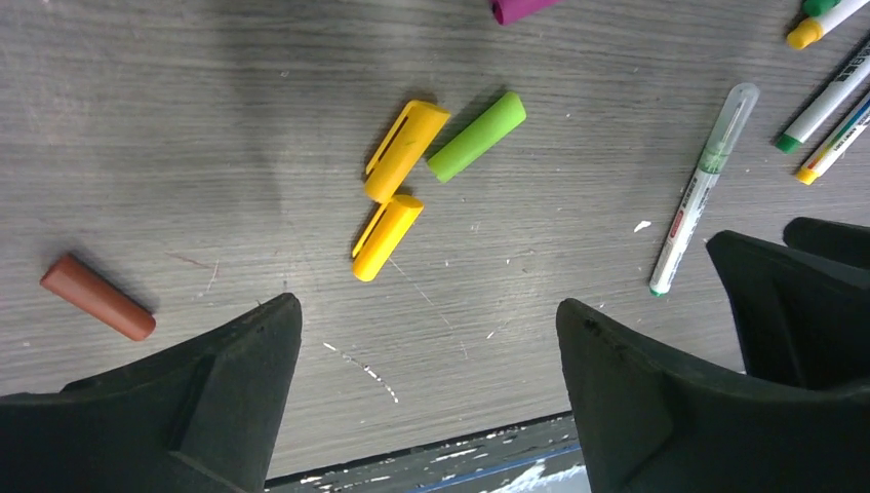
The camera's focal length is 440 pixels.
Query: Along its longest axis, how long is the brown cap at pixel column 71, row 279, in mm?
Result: Around 41 mm, longest side.
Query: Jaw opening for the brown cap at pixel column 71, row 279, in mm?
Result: Probably around 12 mm.
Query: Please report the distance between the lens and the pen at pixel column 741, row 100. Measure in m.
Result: The depth is 0.204 m.
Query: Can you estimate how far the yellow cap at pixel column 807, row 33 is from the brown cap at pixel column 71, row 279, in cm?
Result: Roughly 30.5 cm in a straight line.
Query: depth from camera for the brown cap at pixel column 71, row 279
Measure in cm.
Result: It's 14.9 cm away.
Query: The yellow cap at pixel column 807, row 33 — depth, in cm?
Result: Approximately 18.8 cm.
